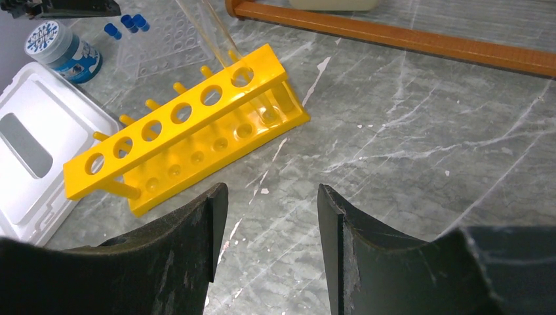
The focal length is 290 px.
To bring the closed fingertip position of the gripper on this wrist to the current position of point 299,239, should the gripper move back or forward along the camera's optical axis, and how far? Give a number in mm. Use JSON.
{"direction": "forward", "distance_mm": 129}

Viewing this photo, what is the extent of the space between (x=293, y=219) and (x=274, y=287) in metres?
0.07

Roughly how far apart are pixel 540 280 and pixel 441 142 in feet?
0.89

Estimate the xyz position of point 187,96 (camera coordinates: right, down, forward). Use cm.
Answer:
(-8.7, -5.4, 25.8)

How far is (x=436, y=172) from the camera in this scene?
26.4cm

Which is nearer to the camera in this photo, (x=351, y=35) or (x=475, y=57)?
(x=475, y=57)

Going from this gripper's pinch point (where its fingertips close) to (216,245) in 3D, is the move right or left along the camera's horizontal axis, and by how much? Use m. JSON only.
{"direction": "left", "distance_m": 0.026}

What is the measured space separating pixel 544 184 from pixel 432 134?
0.10 m

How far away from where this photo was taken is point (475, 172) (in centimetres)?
25.5

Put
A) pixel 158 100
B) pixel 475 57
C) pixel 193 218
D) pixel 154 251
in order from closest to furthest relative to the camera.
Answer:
pixel 154 251
pixel 193 218
pixel 475 57
pixel 158 100

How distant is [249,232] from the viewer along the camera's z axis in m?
0.29

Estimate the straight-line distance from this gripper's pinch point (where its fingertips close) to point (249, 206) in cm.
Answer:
16.1

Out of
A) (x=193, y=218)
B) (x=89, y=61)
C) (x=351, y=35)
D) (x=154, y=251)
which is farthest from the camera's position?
(x=89, y=61)

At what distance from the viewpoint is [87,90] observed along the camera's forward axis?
443mm

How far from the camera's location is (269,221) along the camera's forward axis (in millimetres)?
292

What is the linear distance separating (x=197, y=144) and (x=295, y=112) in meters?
0.12

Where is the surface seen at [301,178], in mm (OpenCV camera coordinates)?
(19, 23, 299)

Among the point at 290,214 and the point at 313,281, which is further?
the point at 290,214

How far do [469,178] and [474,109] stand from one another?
70mm

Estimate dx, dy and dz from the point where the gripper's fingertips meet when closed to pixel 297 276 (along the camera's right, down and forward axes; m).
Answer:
(0.019, 0.094, 0.118)

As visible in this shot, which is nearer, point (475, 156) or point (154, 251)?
point (154, 251)

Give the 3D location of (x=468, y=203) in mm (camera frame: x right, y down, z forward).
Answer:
(163, 41, 248)

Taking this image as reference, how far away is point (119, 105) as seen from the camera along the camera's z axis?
1.352 feet

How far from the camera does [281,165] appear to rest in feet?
1.02

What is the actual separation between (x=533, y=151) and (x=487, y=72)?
8.8cm

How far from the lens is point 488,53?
0.27 meters

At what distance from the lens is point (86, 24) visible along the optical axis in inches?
19.94
